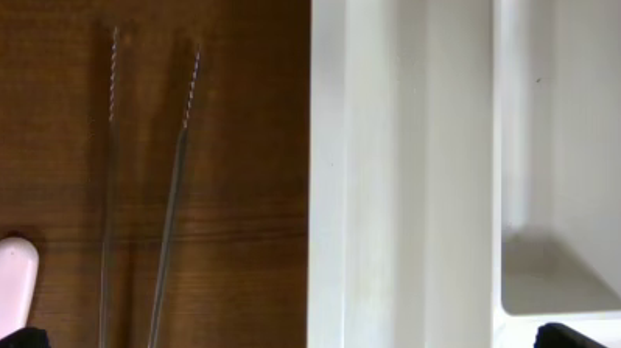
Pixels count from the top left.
[request] Determine the distance from pixel x=475, y=170 to pixel x=604, y=271. [centimeters] Just the number.
[reply] 9.7
[request] I need to know: is pixel x=47, y=84 over 42 cm from the camera?
[reply] nope
[request] What's the z-distance of pixel x=604, y=271 from the camera (centimeters)? Just the number.
[reply] 27.7
[request] Does the camera see pixel x=327, y=199 at a greater distance than pixel x=209, y=204?
[reply] nope
[request] the depth at pixel x=206, y=101 (centimeters)? Just the number.
[reply] 26.2
[request] Find the distance between pixel x=475, y=170 and the camera. [centimeters] Just the number.
[reply] 25.5
[request] Find the depth of pixel x=263, y=336. [centimeters] Just the number.
[reply] 26.6
[request] Compute the norm of the vector from pixel x=327, y=199 to pixel x=263, y=336. [centimeters] Just the number.
[reply] 9.2
